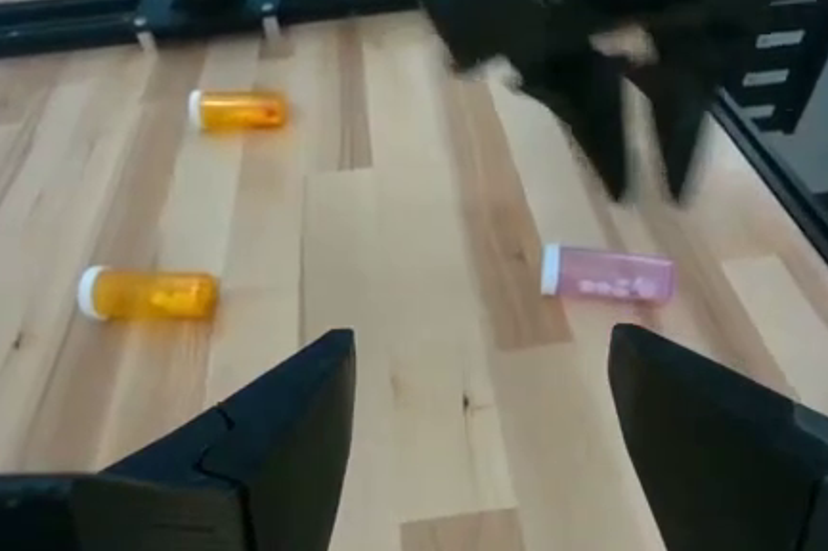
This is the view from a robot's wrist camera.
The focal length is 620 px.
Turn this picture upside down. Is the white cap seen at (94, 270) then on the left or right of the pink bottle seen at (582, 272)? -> Right.
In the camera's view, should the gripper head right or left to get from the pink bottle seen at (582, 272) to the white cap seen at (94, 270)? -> Left.
